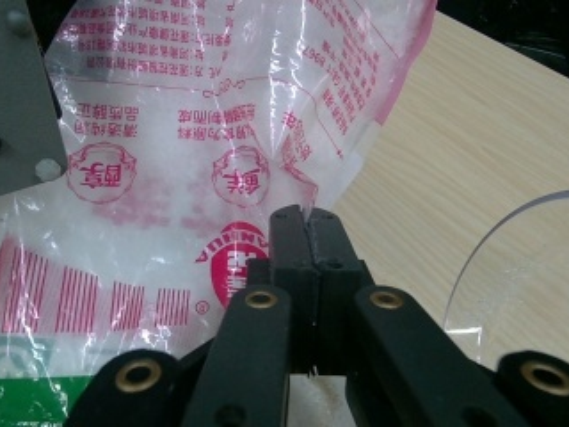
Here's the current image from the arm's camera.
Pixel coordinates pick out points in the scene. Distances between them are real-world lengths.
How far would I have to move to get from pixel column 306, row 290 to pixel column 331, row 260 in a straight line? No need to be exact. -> Best guess: 1 cm.
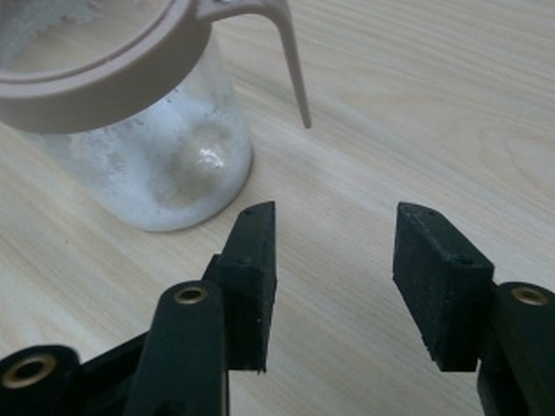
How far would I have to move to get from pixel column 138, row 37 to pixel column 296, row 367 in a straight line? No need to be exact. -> Best guess: 13 cm.
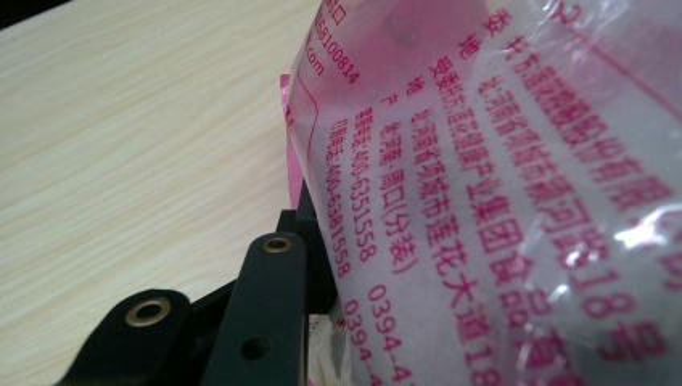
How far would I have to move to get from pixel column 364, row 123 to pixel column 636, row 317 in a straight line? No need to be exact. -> Best guess: 7 cm.
